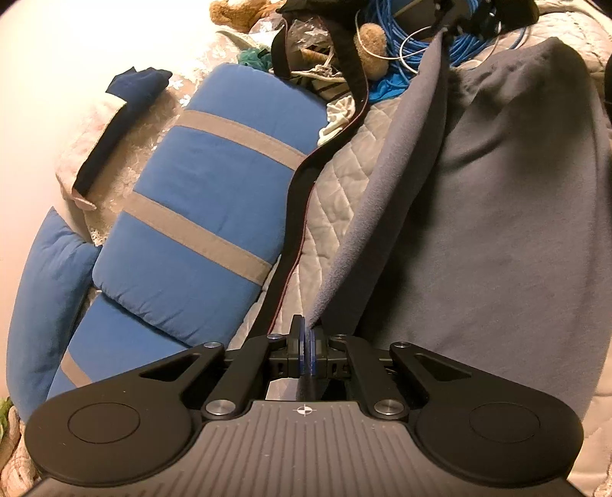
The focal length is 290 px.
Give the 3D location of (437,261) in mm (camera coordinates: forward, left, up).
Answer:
(214, -108, -3)

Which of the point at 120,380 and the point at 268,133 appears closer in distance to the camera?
the point at 120,380

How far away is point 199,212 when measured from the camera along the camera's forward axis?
484 mm

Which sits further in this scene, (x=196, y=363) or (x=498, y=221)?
(x=498, y=221)

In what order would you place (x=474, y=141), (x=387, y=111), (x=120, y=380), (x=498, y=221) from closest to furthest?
1. (x=120, y=380)
2. (x=498, y=221)
3. (x=474, y=141)
4. (x=387, y=111)

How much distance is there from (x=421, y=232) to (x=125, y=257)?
49.5 centimetres

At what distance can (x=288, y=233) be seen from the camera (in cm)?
48.5

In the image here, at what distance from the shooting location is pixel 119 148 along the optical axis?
53.9cm

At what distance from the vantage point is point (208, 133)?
50.1 cm

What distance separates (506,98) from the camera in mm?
194

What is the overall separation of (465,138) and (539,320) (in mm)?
183

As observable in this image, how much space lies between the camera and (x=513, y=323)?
141mm

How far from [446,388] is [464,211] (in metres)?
0.189

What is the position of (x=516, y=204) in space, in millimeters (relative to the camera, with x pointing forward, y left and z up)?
(170, -162, 40)

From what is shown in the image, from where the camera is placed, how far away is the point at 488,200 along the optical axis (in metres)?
0.193

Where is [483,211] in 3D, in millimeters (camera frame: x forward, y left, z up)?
(194, -144, 37)

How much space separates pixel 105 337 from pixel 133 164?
39.3cm

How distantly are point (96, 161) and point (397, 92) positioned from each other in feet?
2.139

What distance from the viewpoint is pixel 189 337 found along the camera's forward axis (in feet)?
1.573

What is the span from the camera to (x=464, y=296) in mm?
182

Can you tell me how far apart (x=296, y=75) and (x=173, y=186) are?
34.9cm

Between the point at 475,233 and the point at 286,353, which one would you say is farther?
the point at 475,233

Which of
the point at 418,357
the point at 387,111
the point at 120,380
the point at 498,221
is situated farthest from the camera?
the point at 387,111
